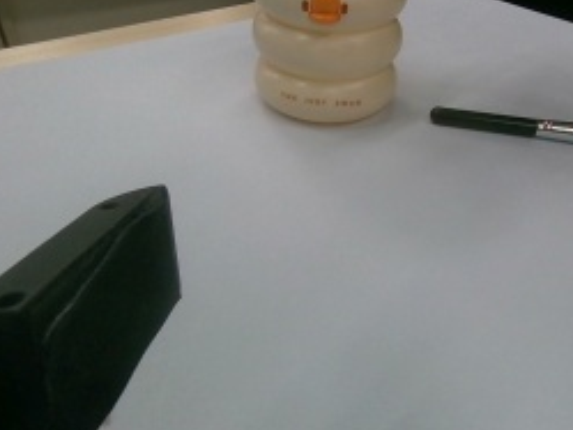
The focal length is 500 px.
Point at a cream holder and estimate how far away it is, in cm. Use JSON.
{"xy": [325, 24], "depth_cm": 29.5}
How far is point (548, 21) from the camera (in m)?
0.576
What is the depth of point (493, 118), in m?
0.350
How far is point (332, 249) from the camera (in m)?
0.245
